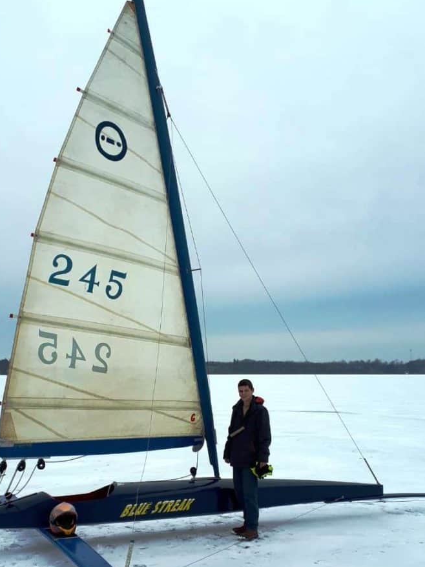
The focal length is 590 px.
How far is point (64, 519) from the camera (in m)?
4.043
